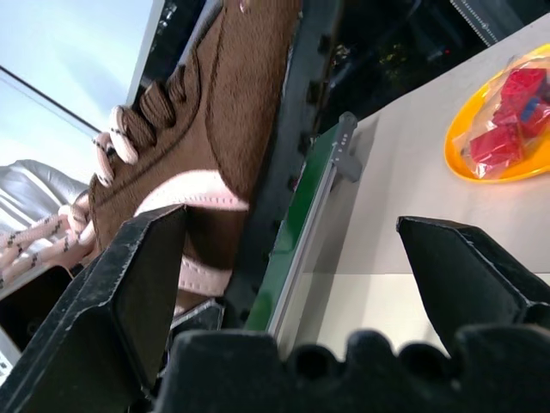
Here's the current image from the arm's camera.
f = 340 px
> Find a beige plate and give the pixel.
No beige plate in this image.
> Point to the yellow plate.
(460, 147)
